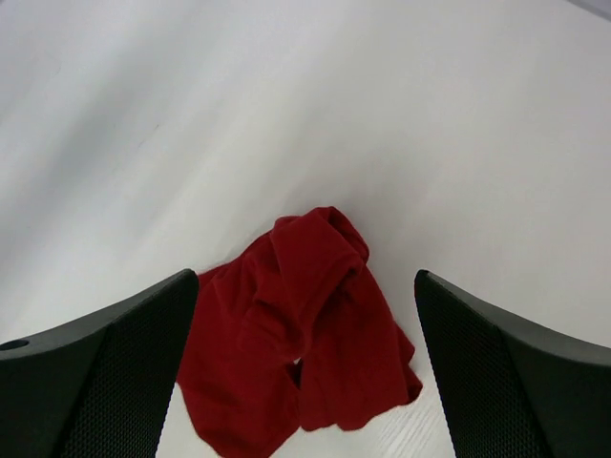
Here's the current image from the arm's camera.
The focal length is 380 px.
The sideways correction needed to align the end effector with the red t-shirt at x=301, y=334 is 0.2 in to the left.
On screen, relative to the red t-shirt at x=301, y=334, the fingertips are higher.
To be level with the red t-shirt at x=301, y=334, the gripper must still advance 1.4 in.
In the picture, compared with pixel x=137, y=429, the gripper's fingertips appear higher.
